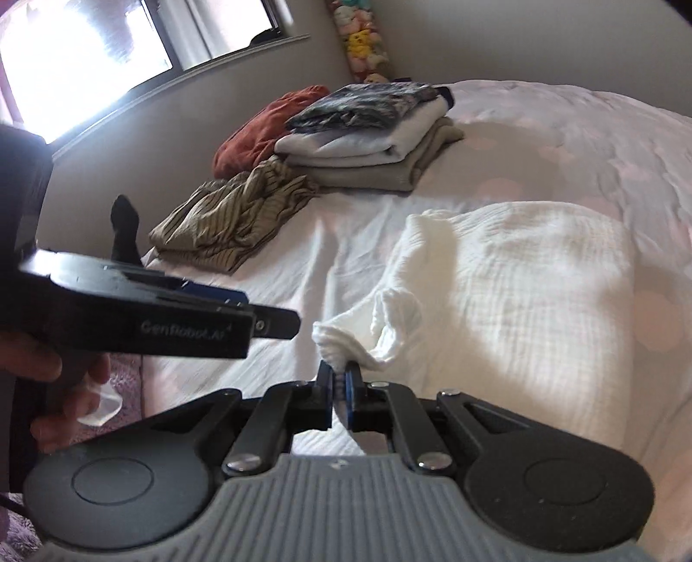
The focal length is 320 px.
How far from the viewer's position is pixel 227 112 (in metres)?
1.426

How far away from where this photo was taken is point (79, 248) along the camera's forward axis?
3.589 feet

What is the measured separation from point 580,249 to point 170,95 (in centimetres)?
165.7

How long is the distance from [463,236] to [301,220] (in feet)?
0.914

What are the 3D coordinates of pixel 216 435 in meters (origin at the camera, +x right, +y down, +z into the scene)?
(-0.029, 0.034, 0.067)

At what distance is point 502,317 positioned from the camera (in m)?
0.219

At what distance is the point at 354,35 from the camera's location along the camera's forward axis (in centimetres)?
160.8

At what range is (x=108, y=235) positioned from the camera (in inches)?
46.77

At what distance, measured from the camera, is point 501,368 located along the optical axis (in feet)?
0.619

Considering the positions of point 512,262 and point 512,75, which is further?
point 512,75

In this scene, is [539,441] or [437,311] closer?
[539,441]

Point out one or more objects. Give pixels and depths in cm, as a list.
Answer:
- white garment (519, 281): 23.9 cm

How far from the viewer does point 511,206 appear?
1.020 feet

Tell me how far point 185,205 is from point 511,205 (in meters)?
0.565

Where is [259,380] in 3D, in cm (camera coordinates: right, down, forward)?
(-8.1, 8.8, 30.6)

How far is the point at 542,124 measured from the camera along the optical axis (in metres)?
0.552

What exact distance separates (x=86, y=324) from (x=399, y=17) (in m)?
2.318

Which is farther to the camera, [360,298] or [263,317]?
[360,298]
